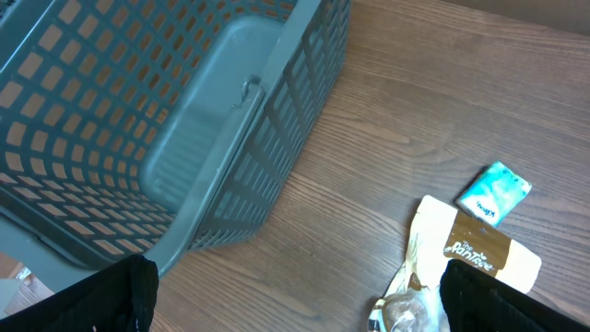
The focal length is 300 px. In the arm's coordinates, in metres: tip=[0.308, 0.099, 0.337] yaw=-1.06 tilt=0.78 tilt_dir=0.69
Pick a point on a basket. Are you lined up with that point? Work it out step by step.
Basket: at (184, 138)
Going straight down, the gripper lands at: (335, 264)
Gap right in the image ≈ -0.243 m
Gap up in the image ≈ 0.195 m
Image right, in the arm's axes = (cos(yaw), sin(yaw)) = (cos(-1.06), sin(-1.06)) = (0.489, -0.872)
Image up, in the arm's axes = (-sin(yaw), cos(yaw)) = (0.872, 0.489)
Move = gap right · image right + gap up · image up = -0.243 · (0.489, -0.872) + 0.195 · (0.872, 0.489) = (0.051, 0.307) m
New position = tip + move = (0.308, 0.099) + (0.051, 0.307) = (0.359, 0.406) m
Distance to move = √(0.051² + 0.307²) = 0.311 m
Lined up (within 0.02 m)? 0.311 ≥ 0.02, so no
